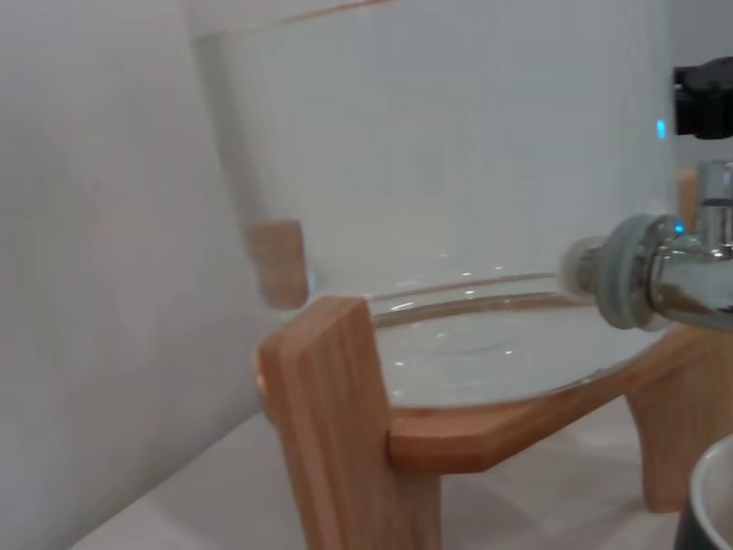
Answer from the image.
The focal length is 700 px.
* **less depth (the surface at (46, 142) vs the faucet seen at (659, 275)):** The faucet seen at (659, 275).
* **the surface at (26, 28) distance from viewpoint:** 0.321 m.
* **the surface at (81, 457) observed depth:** 0.361 m.
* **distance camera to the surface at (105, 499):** 0.372 m.
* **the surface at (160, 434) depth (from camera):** 0.398 m.
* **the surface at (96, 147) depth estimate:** 0.355 m.
